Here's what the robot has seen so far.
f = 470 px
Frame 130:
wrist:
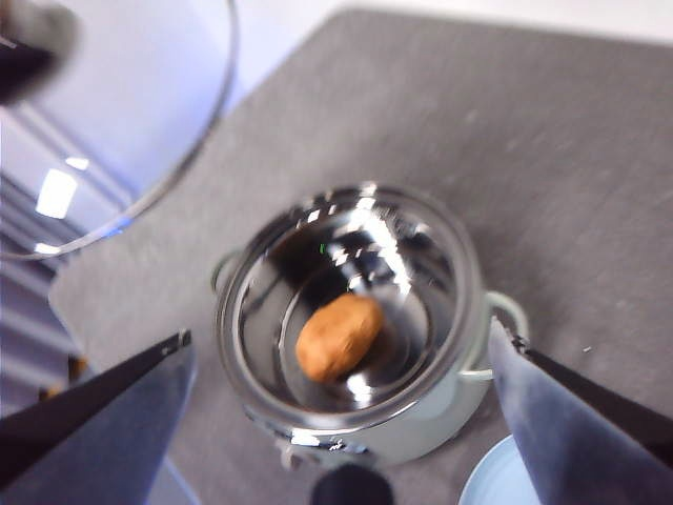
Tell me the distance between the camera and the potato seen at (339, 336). Roughly 418 mm
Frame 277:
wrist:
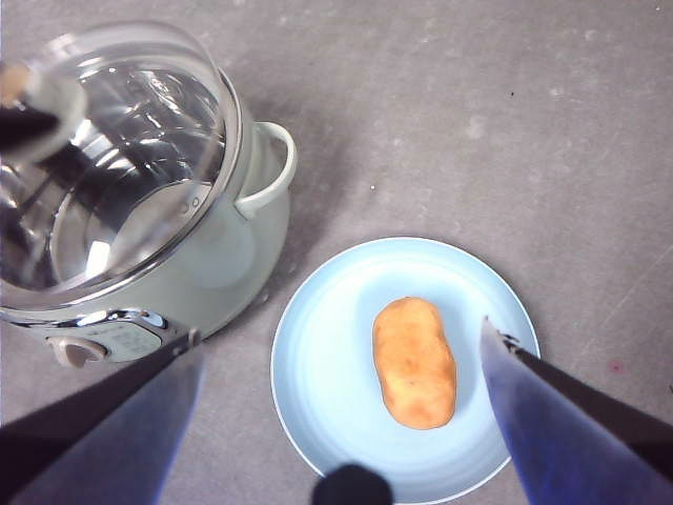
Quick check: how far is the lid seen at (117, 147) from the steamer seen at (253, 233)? Roughly 182 mm
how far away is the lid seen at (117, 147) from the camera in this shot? Roughly 440 mm
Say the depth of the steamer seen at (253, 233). Roughly 359 mm
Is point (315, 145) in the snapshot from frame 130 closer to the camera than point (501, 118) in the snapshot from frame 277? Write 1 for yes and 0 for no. 0
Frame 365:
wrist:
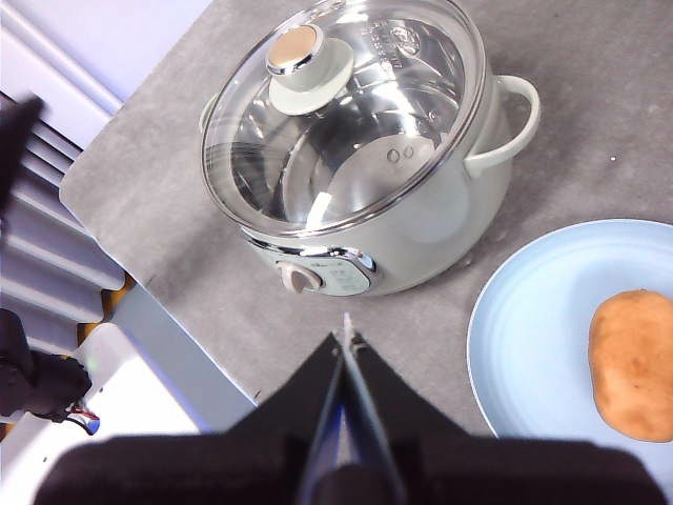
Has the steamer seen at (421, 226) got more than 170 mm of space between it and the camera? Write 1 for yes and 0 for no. 1
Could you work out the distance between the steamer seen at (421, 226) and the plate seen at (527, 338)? Roughly 121 mm
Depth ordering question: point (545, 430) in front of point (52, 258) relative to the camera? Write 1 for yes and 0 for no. 1
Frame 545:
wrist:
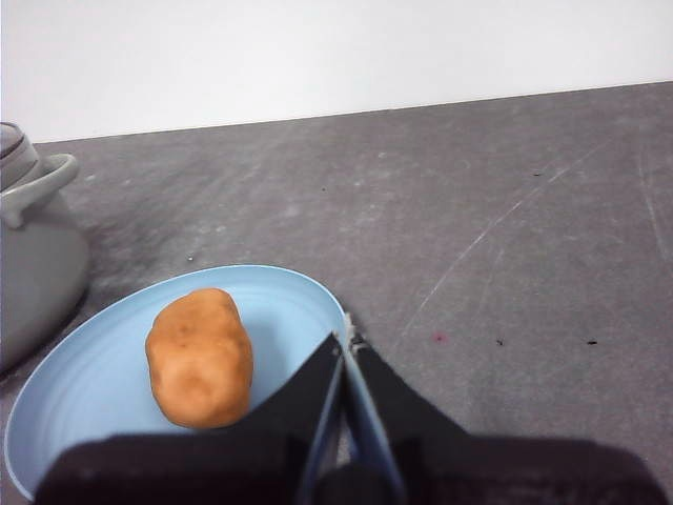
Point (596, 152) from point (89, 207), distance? Roughly 587 mm
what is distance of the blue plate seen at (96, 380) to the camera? Roughly 310 mm
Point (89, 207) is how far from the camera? Roughly 586 mm
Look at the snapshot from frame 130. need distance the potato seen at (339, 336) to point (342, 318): Roughly 17 mm
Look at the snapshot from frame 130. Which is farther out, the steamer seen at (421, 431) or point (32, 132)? Point (32, 132)
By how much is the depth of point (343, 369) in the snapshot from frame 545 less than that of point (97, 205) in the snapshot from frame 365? 578 mm
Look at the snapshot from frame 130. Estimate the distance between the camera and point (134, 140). Roughly 1409 mm
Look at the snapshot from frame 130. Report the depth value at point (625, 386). Roughly 416 mm
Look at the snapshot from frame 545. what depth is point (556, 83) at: Roughly 688 mm
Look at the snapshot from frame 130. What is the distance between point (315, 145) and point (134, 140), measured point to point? Roughly 905 mm
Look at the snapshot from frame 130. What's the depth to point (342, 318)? Roughly 426 mm
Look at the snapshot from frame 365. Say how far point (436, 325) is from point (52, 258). Roughly 1512 mm
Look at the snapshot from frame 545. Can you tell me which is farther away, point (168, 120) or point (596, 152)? Point (168, 120)
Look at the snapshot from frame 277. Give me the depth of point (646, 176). Roughly 409 mm
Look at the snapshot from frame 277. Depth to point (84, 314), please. Roughly 308 mm
